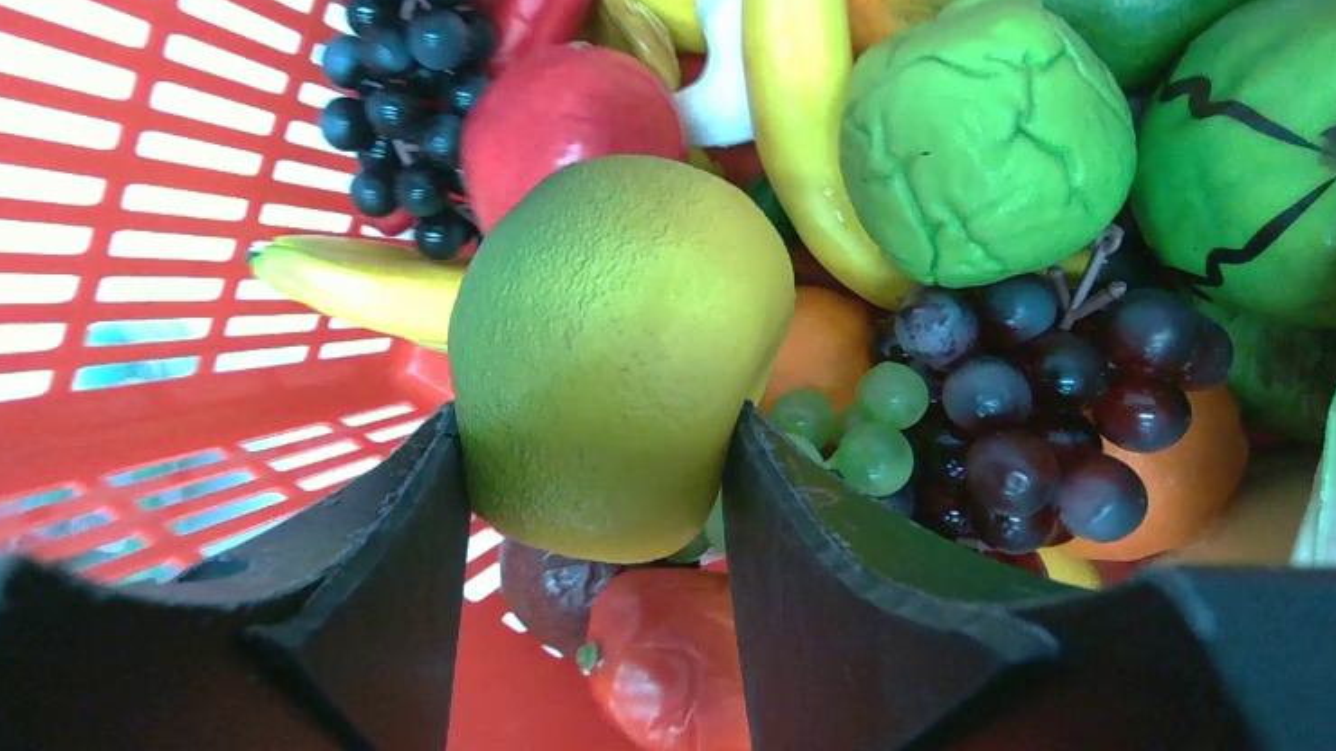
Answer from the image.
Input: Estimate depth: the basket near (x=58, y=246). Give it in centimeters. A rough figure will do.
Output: It's roughly 23 cm from the lens.
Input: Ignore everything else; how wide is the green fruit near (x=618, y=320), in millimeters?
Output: Around 49 mm across.
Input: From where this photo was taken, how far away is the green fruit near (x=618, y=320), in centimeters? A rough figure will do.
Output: That's 11 cm.
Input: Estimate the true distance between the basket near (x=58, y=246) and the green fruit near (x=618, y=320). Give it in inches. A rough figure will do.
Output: I get 8 in.
